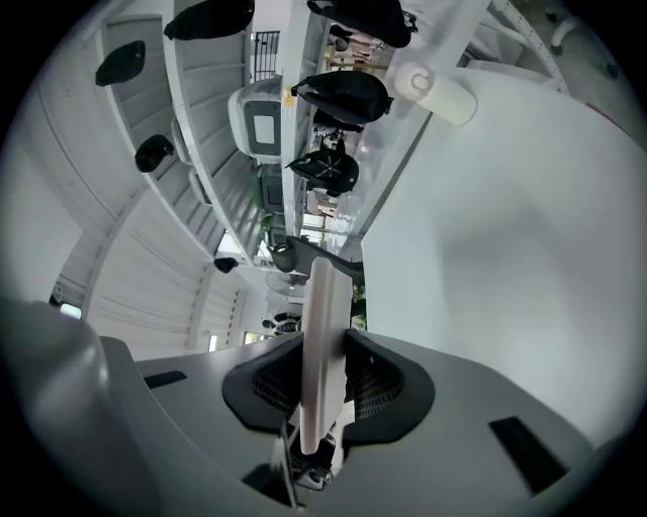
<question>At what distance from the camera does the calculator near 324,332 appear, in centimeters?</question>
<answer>8.8 centimeters.</answer>
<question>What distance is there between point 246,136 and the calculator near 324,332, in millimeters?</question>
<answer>750 millimeters.</answer>
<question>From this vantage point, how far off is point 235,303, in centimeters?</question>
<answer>388.9 centimeters.</answer>
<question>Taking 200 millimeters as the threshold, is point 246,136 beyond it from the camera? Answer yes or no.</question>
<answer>Yes.</answer>
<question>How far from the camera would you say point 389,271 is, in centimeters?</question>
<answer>40.2 centimeters.</answer>
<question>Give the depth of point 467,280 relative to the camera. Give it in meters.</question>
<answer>0.178 meters.</answer>
